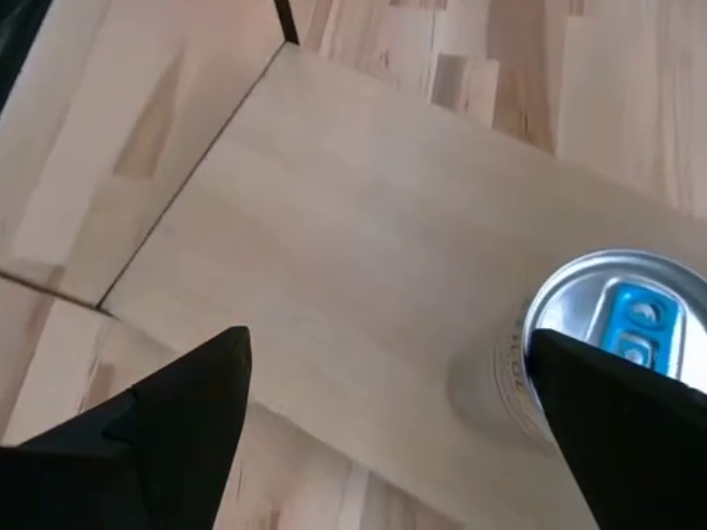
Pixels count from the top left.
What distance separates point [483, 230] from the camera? 25.4 cm.
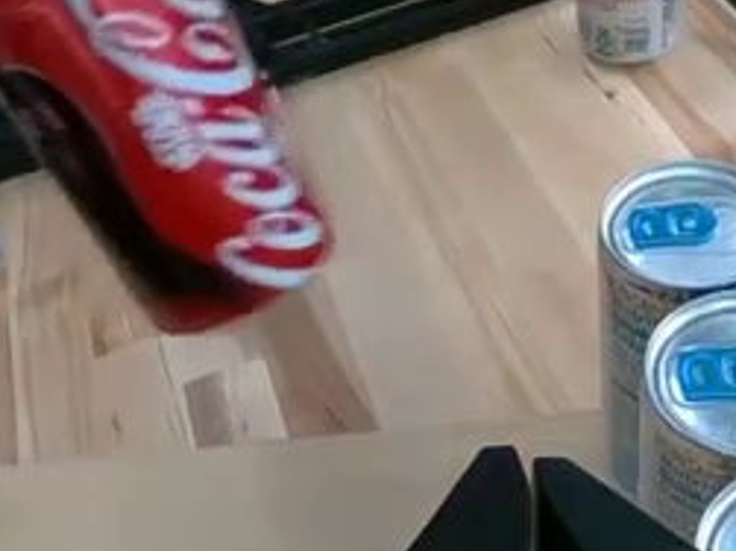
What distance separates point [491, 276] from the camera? 51.1 cm.
